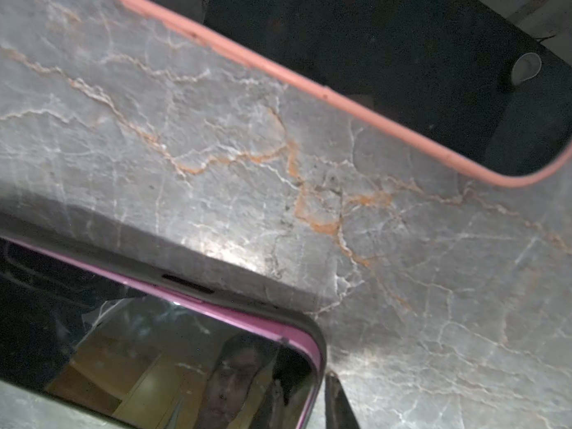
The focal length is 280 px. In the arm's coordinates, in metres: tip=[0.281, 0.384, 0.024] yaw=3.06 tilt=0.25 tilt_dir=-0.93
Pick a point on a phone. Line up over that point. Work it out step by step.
Phone: at (91, 328)
Going straight down, the gripper lands at: (301, 389)
Gap right in the picture ~ -0.081 m
Gap up in the picture ~ 0.013 m
Picture right, in the arm's axes = (cos(yaw), sin(yaw)) = (cos(3.06), sin(3.06)) = (-0.997, 0.082)
Picture up, in the arm's axes = (-sin(yaw), cos(yaw)) = (-0.082, -0.997)
Move = gap right * picture right + gap up * picture up = -0.081 * (-0.997, 0.082) + 0.013 * (-0.082, -0.997) = (0.080, -0.020) m
New position = tip + move = (0.281, 0.384) + (0.080, -0.020) = (0.361, 0.364) m
Distance to move = sqrt(0.080**2 + (-0.020)**2) = 0.082 m
Lined up before moving (within 0.02 m)? 0.082 >= 0.02, so no
